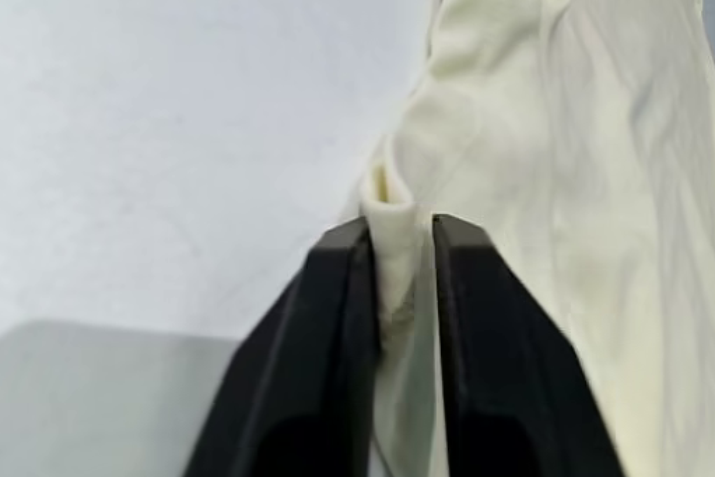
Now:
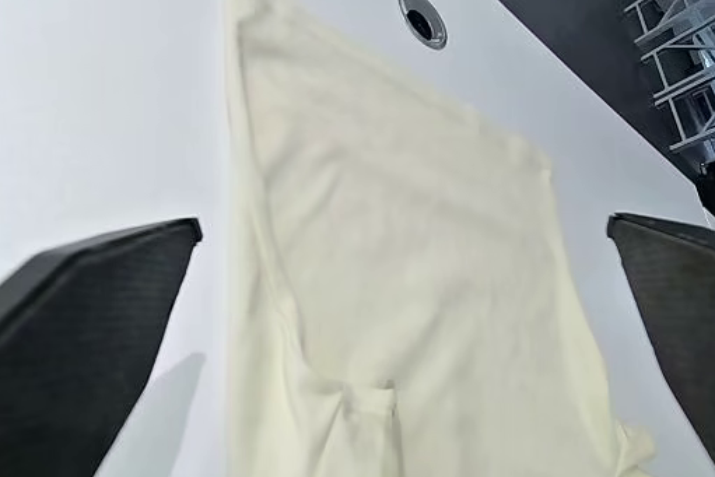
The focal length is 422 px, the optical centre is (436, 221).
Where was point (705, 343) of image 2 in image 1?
on the gripper
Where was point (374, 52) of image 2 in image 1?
out of view
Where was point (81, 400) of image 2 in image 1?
on the gripper
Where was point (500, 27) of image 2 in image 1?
out of view
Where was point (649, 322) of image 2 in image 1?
on the gripper
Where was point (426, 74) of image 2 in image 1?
out of view
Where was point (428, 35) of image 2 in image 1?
out of view
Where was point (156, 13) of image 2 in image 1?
out of view
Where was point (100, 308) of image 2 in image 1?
on the gripper
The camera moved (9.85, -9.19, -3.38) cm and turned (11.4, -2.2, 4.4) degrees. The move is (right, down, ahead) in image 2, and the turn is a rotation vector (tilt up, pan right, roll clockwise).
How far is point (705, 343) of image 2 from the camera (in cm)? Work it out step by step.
Match in image 1: it moves with the camera, so can't triangulate
Estimated depth ~ 6.8 cm
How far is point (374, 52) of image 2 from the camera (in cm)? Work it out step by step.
Match in image 1: out of view, so can't triangulate
Estimated depth ~ 30.8 cm
